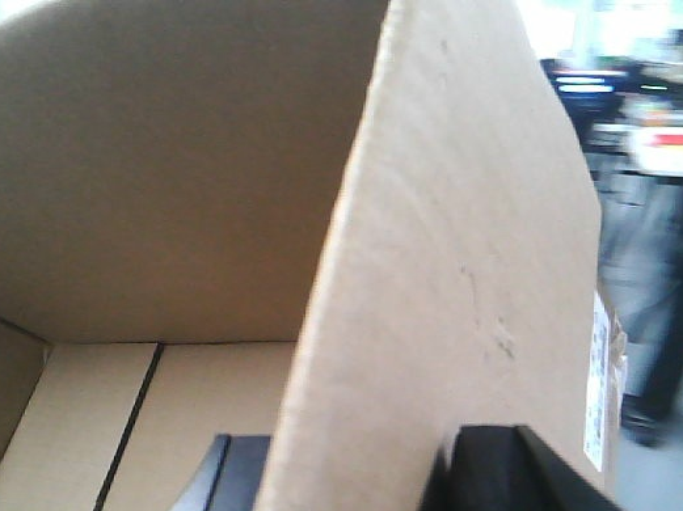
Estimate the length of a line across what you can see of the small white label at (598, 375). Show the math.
Actual span: about 6.7 cm
Opposite edges: (592, 461), (604, 304)
Apparent span = sqrt((604 - 592)^2 + (461 - 304)^2) = 157 px
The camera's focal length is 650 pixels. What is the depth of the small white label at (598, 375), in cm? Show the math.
Depth = focal length * actual span / apparent span = 650 * 6.7 / 157 = 27.7 cm
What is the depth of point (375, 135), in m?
0.095
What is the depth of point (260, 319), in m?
0.363
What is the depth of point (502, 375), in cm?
14.4
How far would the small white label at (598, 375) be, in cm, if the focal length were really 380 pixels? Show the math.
Depth = focal length * actual span / apparent span = 380 * 6.7 / 157 = 16.2 cm
